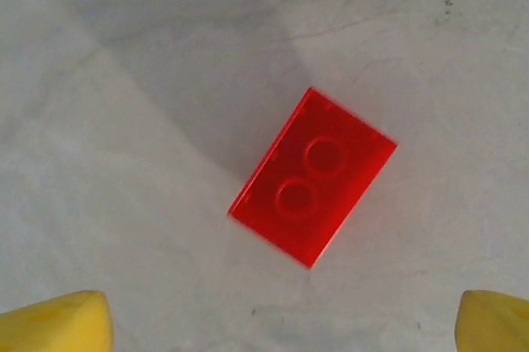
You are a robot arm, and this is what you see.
Query: How deep is the red lego relative to the fingertips, in the gripper's pointing direction (inches)? A rough figure will do. Answer in JSON.
Result: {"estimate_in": 2}
Query: Operator question: is the red lego to the gripper's left in this view? Answer in JSON.
Result: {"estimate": false}
